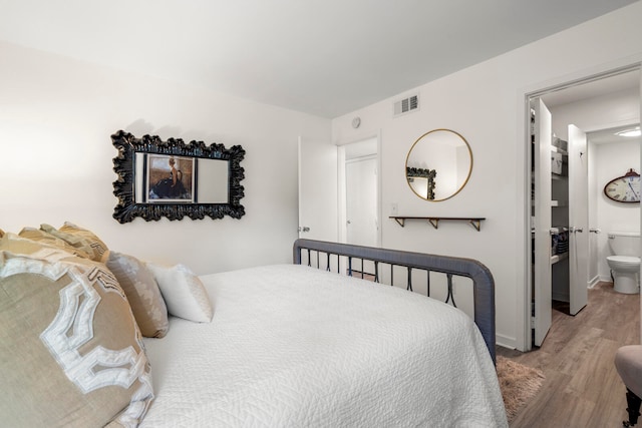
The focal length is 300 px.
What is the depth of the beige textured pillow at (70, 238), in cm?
121.3
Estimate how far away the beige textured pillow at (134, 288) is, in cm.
108.6
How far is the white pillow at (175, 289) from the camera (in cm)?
126.6
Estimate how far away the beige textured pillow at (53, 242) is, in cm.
109.7
